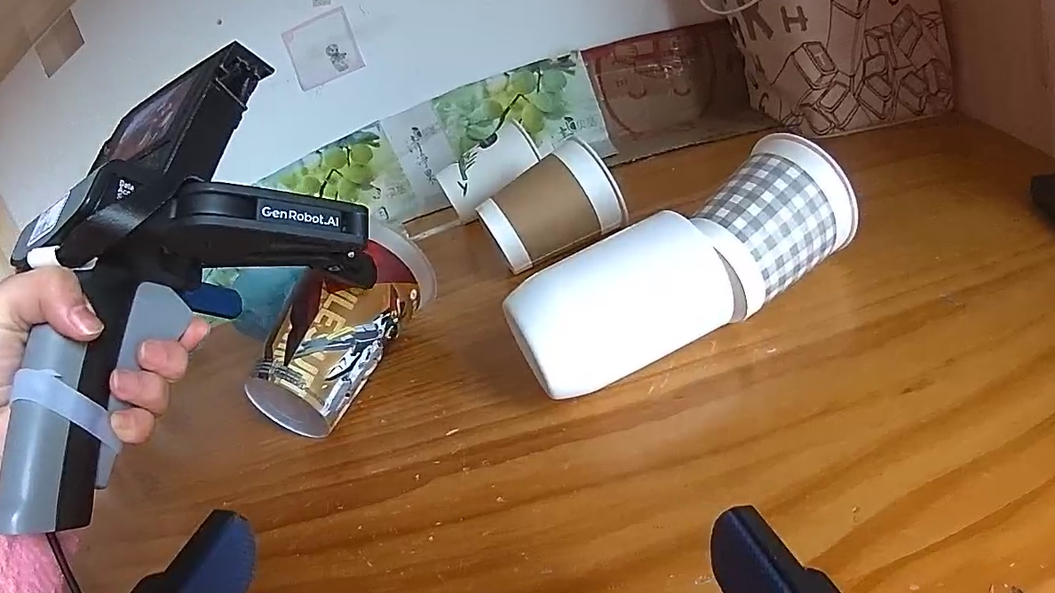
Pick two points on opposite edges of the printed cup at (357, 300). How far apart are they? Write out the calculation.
Physical span ≈ 13.0 cm
Opposite edges: (268, 416), (406, 238)
Span in pixels = √((406 − 268)² + (416 − 238)²) = 225 px
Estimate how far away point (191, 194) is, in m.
0.17
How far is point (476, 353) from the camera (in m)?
0.31
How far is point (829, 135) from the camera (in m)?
0.37
